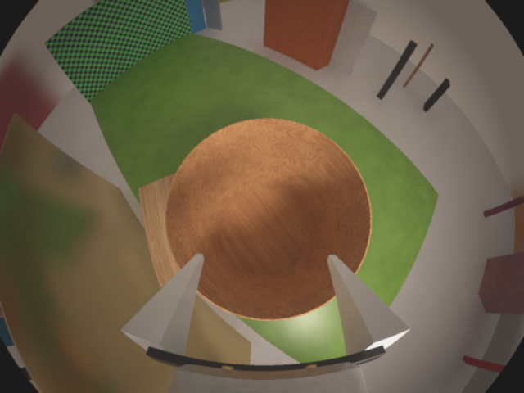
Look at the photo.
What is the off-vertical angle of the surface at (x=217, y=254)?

11°.

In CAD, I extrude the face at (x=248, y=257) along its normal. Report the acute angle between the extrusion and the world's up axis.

0°.

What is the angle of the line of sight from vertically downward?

18°.

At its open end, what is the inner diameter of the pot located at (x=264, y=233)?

24.5cm.

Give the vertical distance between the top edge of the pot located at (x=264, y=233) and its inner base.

21.2cm.

